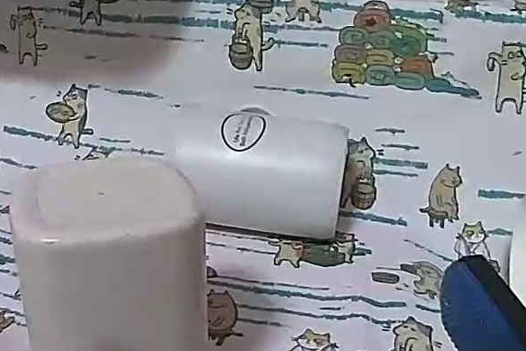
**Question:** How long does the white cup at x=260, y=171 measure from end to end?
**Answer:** Approximately 0.106 m.

